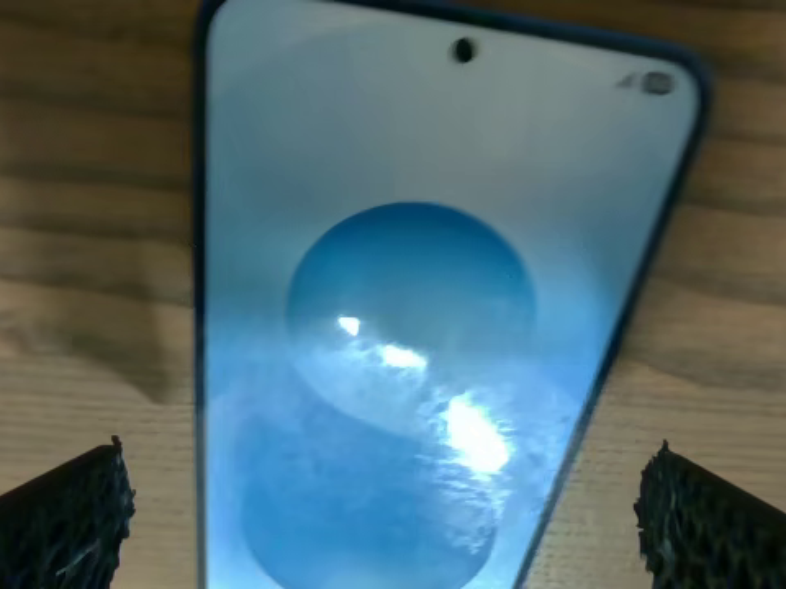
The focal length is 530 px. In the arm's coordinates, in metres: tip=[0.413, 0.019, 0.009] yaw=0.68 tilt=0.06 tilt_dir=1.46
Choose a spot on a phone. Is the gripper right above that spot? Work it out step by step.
Phone: at (446, 148)
Spot straight below the gripper: (384, 444)
Gap right in the image ≈ 0.009 m
Gap up in the image ≈ 0.057 m
Image right, in the arm's axes = (cos(yaw), sin(yaw)) = (cos(0.68), sin(0.68)) = (0.778, 0.629)
Image up, in the arm's axes = (-sin(yaw), cos(yaw)) = (-0.629, 0.778)
Move = gap right × image right + gap up × image up = 0.009 × (0.778, 0.629) + 0.057 × (-0.629, 0.778) = (-0.029, 0.050) m
New position = tip + move = (0.413, 0.019) + (-0.029, 0.050) = (0.384, 0.069) m
Length of the move = √((-0.029)² + 0.050²) = 0.058 m
Lined up (within 0.02 m)? 0.058 ≥ 0.02, so no
